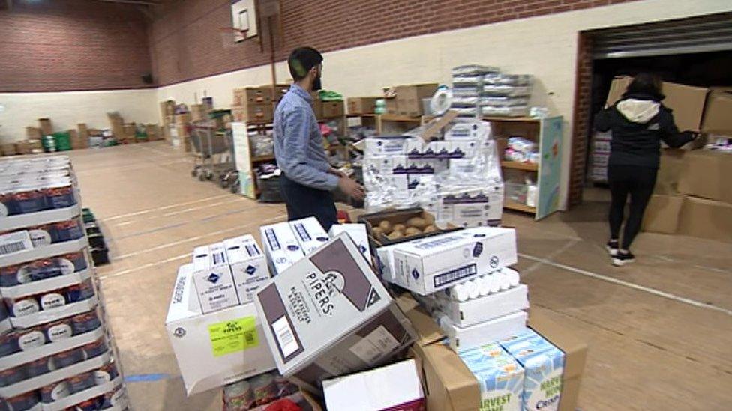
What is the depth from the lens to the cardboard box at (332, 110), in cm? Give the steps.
Edge pixels: (321, 108), (344, 108)
Physical size parallel to the image plane ≈ 36.8 cm
Size in pixels = 344 − 321 = 23 px
Focal length ≈ 430 px
Depth = focal length × physical size ÷ size in pixels = 430 × 36.8 ÷ 23 = 688.0 cm
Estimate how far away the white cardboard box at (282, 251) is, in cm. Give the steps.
Edge pixels: (264, 225), (282, 271)
Physical size parallel to the image plane ≈ 19.6 cm
Size in pixels = √((282 − 264)² + (271 − 225)²) = 49 px
Depth = focal length × physical size ÷ size in pixels = 430 × 19.6 ÷ 49 = 172.0 cm
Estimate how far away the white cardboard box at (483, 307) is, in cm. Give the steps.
Edge pixels: (427, 302), (528, 288)
Physical size parallel to the image plane ≈ 37.1 cm
Size in pixels = √((528 − 427)² + (302 − 288)²) = 102 px
Depth = focal length × physical size ÷ size in pixels = 430 × 37.1 ÷ 102 = 156.4 cm
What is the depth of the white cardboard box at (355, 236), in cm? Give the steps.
Edge pixels: (328, 233), (374, 262)
Physical size parallel to the image plane ≈ 22.0 cm
Size in pixels = √((374 − 328)² + (262 − 233)²) = 54 px
Depth = focal length × physical size ÷ size in pixels = 430 × 22.0 ÷ 54 = 175.2 cm
